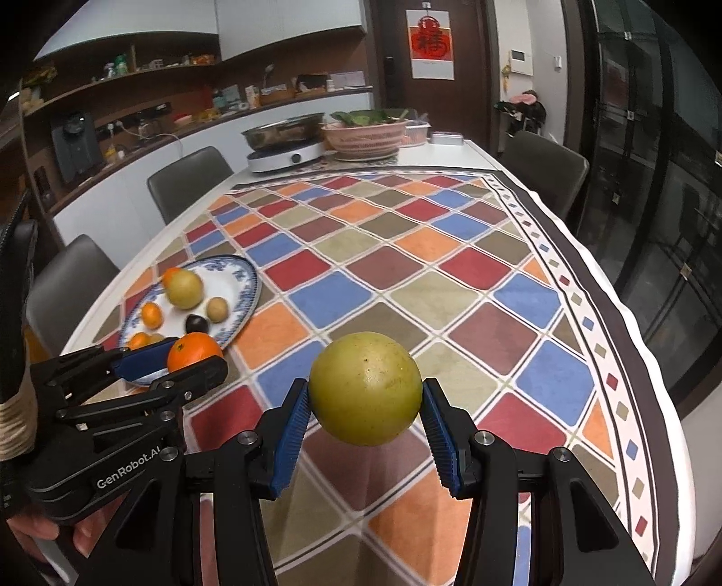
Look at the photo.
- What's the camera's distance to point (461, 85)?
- Point (461, 85) appears at a camera distance of 156.5 cm.
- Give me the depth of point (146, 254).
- Seen from the camera, point (146, 254) lies at a depth of 45.9 cm.
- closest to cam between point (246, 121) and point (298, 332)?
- In the depth comparison of point (246, 121) and point (298, 332), the closer one is point (298, 332).
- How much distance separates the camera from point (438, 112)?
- Measured from the camera, point (438, 112) is 177.3 cm away.
